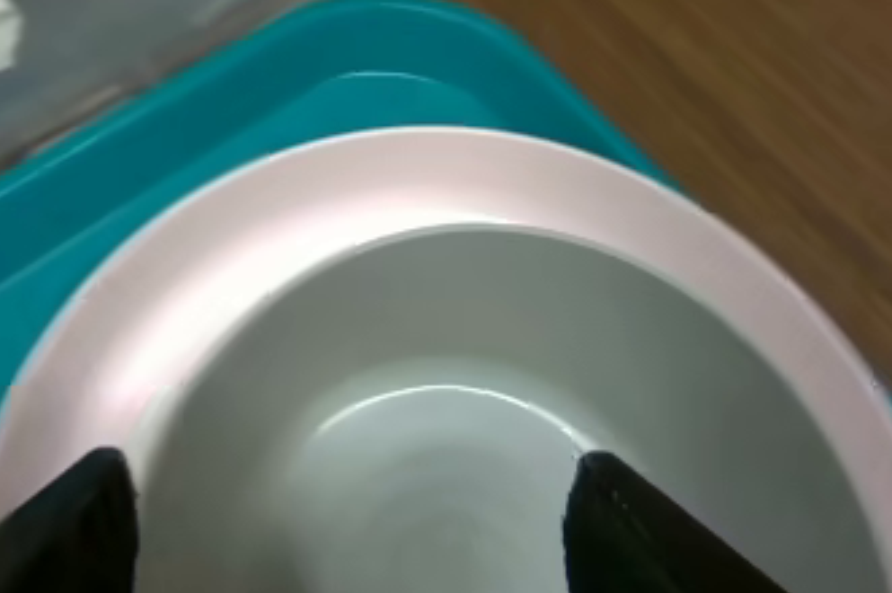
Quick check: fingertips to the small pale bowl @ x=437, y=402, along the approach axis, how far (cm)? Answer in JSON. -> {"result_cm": 8.1}
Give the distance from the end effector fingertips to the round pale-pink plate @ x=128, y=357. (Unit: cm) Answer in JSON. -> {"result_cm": 9.5}
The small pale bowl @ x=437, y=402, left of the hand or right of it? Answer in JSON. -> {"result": "right"}
